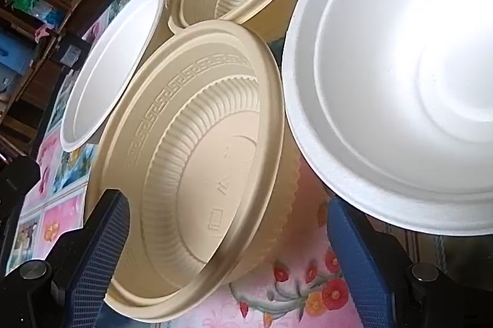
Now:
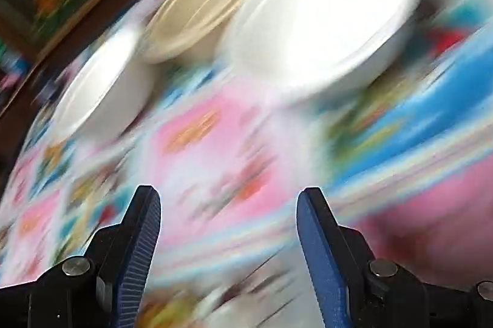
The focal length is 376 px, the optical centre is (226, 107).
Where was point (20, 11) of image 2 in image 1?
out of view
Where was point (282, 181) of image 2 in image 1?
hidden
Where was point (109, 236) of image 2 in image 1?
on the gripper
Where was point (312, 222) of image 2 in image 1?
on the gripper
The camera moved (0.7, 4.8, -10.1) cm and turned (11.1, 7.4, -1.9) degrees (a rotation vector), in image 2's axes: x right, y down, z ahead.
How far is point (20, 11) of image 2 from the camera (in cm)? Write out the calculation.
Same point in image 1: out of view, so can't triangulate
Depth ≈ 144.3 cm
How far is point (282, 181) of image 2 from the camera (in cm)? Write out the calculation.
Same point in image 1: hidden, so can't triangulate
Depth ≈ 20.0 cm
